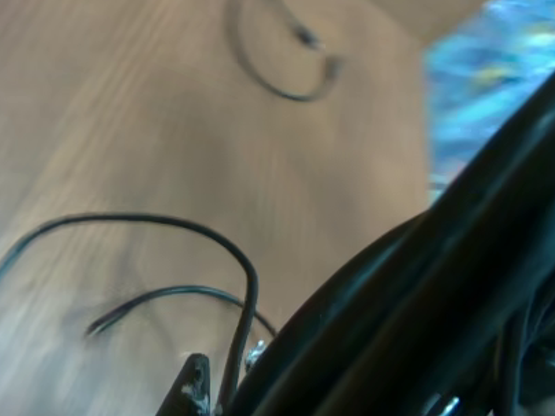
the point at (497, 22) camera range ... 75.3 cm
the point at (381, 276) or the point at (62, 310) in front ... the point at (381, 276)
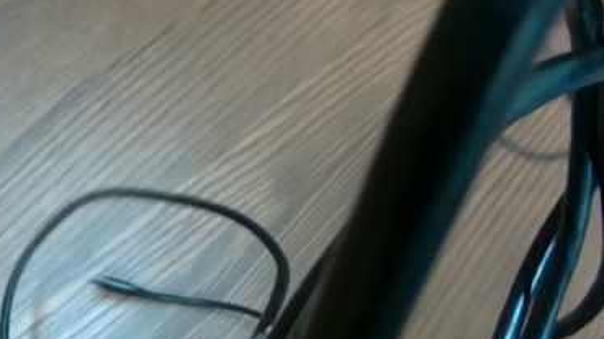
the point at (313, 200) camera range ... 45.9 cm
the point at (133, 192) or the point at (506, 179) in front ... the point at (133, 192)
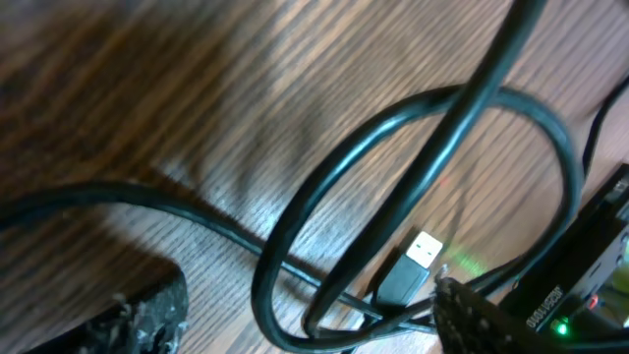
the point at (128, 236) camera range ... 8.3 cm
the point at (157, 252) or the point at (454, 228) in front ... the point at (157, 252)
